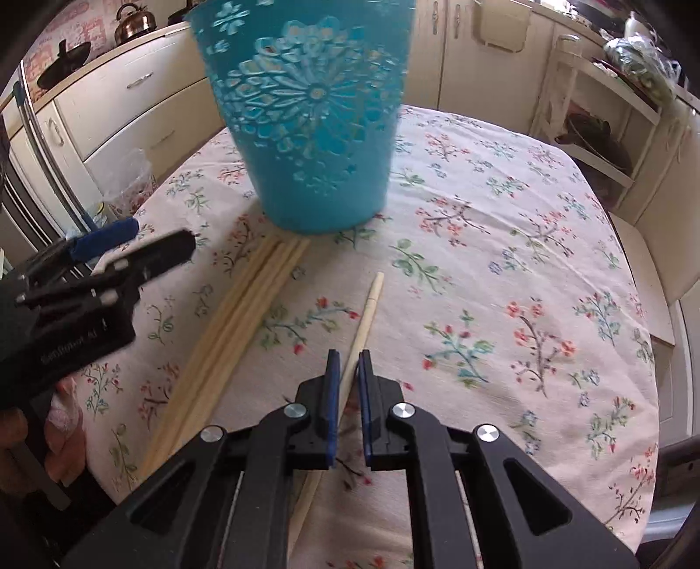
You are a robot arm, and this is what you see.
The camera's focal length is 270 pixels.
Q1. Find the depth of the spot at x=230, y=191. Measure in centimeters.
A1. 21.3 centimeters

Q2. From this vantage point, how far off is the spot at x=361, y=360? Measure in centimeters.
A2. 11.3 centimeters

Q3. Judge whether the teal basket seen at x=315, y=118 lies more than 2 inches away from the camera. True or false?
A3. true

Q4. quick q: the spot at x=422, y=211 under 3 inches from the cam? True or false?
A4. false

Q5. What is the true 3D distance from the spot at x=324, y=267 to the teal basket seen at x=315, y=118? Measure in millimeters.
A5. 87 millimeters

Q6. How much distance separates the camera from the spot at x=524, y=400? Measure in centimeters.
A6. 11.0 centimeters

